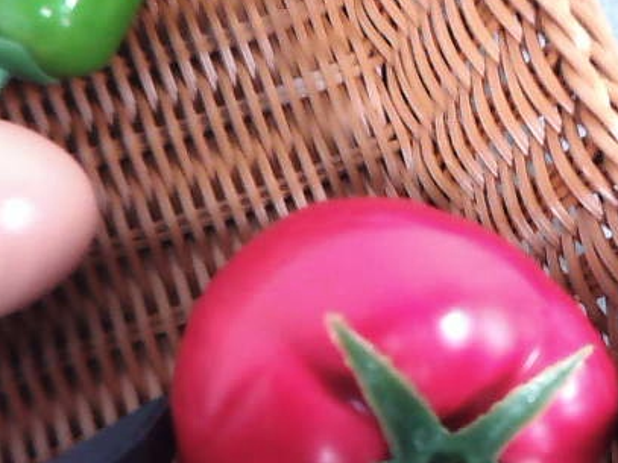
Which side would I find the wicker basket at (342, 37) on relative to my fingers, left or right?
=> left
Is the gripper currently to the right of the tomato at (277, 427), so that it must move left? True or false?
=> true
to point at the egg at (0, 216) how must the gripper move in left right and up down
Roughly is fine.
=> left 79 mm; up 29 mm
Project the fingertip-to-wicker basket at (342, 37) vector onto the approach axis: how long is it? Roughly is fine.
=> 91 mm
How far ahead of the fingertips, in the direction they point, is the egg at (0, 216)? Roughly is fine.
=> 25 mm
Compute the up-down displacement of the wicker basket at (342, 37) from the gripper's pointing axis in the gripper frame. Roughly is fine.
=> up 59 mm
